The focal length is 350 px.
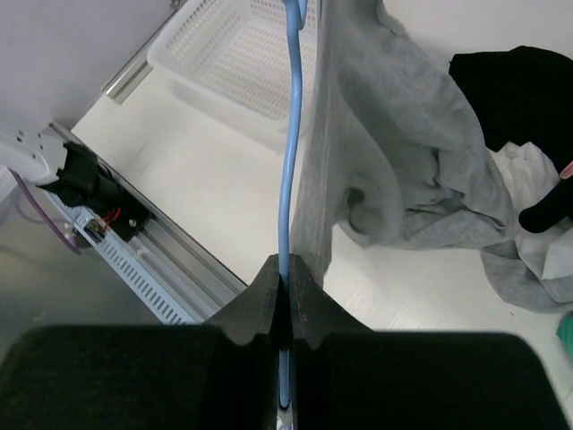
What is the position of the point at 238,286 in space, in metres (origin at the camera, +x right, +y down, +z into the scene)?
(-0.075, 0.103, 0.538)

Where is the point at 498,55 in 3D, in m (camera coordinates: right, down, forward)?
(0.320, -0.248, 0.525)

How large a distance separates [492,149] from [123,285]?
0.627 metres

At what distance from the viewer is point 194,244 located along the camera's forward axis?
0.583 metres

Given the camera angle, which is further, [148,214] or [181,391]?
[148,214]

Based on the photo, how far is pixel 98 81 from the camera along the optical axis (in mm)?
819

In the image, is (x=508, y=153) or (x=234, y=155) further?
(x=234, y=155)

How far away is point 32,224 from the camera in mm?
707

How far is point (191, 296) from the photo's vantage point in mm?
552

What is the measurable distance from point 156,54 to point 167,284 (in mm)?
411

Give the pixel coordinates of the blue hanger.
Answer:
(288, 161)

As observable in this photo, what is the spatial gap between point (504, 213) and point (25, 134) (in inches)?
25.16

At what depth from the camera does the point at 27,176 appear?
0.500 m

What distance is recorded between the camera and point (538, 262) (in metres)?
0.396

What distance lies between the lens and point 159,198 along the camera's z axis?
63.8 cm

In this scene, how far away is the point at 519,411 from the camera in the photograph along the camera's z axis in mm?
29

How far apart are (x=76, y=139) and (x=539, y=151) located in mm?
851

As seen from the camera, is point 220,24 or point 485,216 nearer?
point 485,216
